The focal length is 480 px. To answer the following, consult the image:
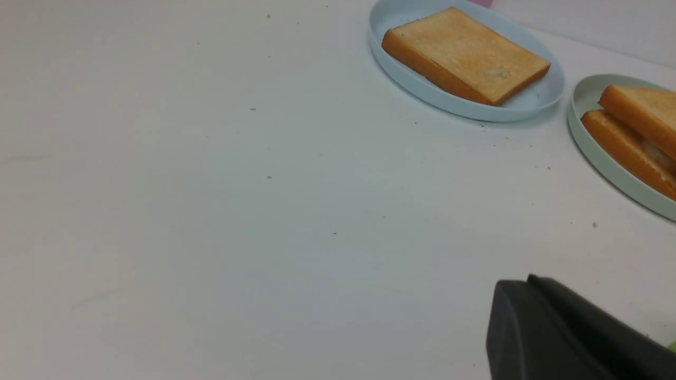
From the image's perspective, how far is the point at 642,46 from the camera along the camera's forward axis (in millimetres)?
546

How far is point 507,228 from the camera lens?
0.307m

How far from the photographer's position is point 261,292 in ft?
0.768

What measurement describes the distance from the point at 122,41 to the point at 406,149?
0.705ft

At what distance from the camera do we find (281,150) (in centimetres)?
30.5

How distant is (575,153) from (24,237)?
1.232ft

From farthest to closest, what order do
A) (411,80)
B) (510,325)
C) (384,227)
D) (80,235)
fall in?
(411,80), (384,227), (80,235), (510,325)

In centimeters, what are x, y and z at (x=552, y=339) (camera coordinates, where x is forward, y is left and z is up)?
(9.2, -4.0, -2.7)

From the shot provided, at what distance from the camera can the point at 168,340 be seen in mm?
208

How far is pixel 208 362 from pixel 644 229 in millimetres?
308

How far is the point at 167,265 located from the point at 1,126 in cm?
12.9

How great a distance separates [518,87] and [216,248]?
287 millimetres

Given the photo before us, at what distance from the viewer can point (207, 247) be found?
24.4 cm

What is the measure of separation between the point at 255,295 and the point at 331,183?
0.093 meters

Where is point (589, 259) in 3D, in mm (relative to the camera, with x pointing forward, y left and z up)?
(306, -159, -41)

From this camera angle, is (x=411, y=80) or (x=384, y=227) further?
(x=411, y=80)

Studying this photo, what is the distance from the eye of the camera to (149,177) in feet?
0.868

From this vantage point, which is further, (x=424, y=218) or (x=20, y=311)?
(x=424, y=218)

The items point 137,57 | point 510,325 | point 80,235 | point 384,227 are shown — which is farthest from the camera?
point 137,57

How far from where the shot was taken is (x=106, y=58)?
1.057 feet

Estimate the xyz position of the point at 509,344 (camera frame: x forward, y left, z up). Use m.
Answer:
(0.102, -0.036, -0.032)

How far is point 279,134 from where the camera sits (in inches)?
12.36

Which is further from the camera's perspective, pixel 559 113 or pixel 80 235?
pixel 559 113
